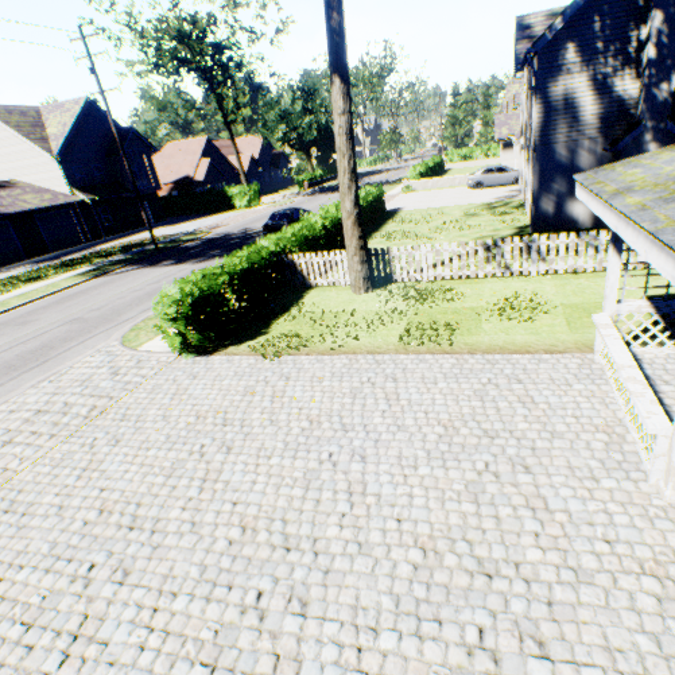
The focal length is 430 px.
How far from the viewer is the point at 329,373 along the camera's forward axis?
9779mm

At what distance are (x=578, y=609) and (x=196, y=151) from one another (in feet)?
194

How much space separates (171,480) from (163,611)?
2459 mm

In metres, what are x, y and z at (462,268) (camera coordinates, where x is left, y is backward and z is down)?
(-4.21, -14.11, -2.27)

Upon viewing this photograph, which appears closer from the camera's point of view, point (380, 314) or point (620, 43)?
point (380, 314)

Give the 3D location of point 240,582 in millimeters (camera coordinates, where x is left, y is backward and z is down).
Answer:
(1152, -5237, 2971)

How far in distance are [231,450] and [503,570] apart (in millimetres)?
4902

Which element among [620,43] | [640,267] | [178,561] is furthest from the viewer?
[620,43]

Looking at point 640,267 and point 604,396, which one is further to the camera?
point 640,267

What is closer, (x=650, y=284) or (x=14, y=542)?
(x=14, y=542)

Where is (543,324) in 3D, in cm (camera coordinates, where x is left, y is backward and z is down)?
(-509, -1021, -32)

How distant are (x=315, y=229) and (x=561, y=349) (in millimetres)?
12871

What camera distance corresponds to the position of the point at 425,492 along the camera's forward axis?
19.6ft

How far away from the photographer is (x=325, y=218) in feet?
65.3

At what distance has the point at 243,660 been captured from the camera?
4.38 m

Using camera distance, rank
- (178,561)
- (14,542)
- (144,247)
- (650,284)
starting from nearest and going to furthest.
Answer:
1. (178,561)
2. (14,542)
3. (650,284)
4. (144,247)

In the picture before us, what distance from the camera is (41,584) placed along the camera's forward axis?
19.2 feet

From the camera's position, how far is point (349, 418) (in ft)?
26.3

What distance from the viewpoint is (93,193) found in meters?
39.7

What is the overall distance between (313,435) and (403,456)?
177 centimetres

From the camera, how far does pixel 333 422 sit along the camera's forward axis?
26.2ft

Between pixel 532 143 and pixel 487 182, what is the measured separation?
1713 cm

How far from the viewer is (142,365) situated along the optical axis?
1197cm
